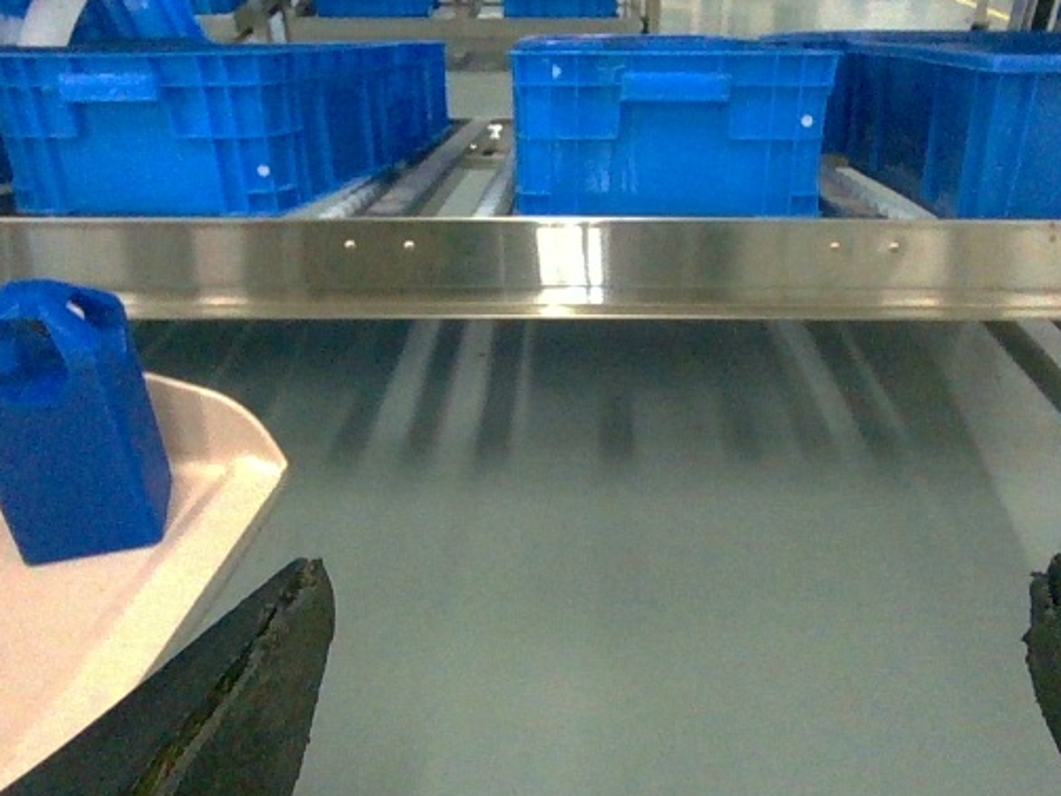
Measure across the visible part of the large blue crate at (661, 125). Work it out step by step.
Real span ~ 29.8 cm
Edge pixels: (514, 124), (820, 128)
Span in the image = sqrt((820 - 514)**2 + (128 - 124)**2) = 306 px
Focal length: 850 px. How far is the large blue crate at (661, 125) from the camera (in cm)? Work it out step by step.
Distance = focal length * real span / span in the image = 850 * 29.8 / 306 = 82.8 cm
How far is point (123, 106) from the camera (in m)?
0.847
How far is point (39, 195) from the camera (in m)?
0.896
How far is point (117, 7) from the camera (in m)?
1.315
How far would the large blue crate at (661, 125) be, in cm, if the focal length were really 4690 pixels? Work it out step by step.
Distance = focal length * real span / span in the image = 4690 * 29.8 / 306 = 456.7 cm
